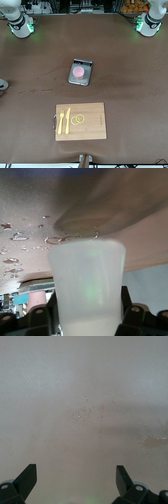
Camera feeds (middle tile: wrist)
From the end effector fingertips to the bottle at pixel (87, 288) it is 57 millimeters.
